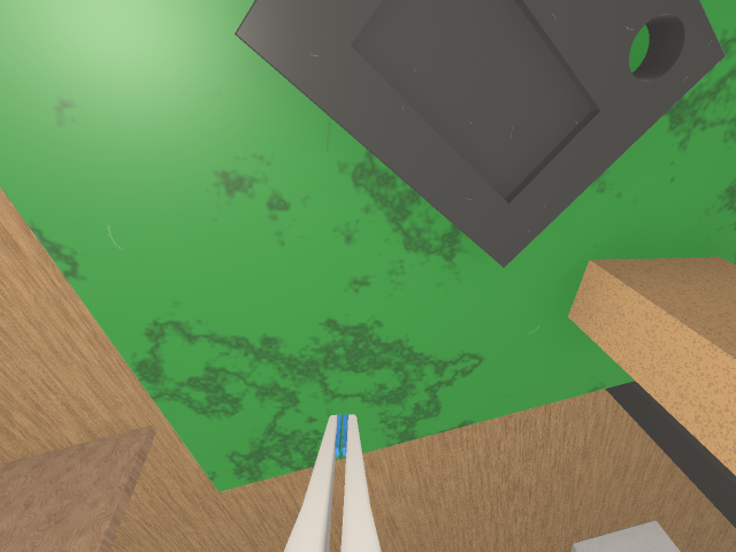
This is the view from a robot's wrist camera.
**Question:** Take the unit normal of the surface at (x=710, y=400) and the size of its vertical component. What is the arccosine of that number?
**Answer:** approx. 90 deg

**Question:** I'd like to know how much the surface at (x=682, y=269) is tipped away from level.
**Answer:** approx. 90 deg

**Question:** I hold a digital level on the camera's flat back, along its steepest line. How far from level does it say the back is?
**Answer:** approx. 31 deg

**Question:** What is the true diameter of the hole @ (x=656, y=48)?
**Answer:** approx. 23 mm

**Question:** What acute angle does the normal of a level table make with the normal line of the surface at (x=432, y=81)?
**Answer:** approx. 0 deg

